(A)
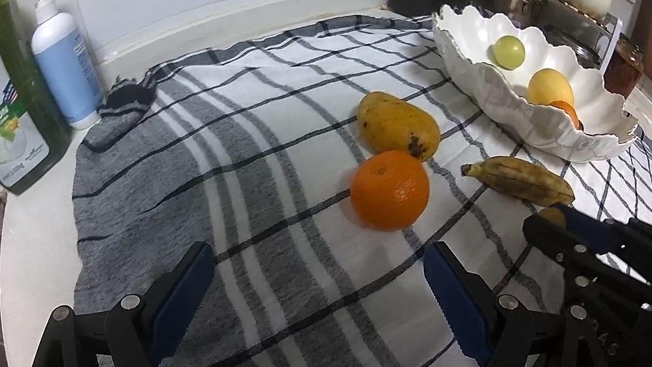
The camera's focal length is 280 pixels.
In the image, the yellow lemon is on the right.
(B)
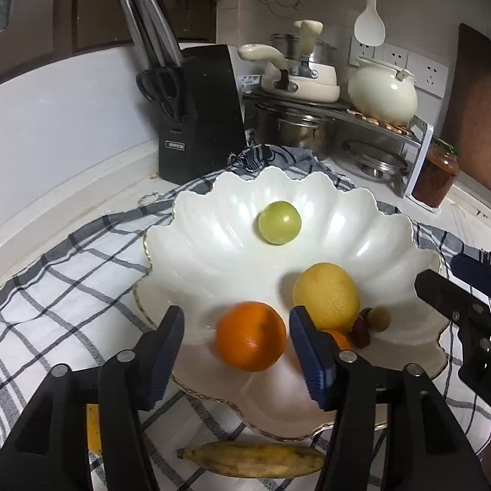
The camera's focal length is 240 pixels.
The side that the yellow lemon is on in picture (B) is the right.
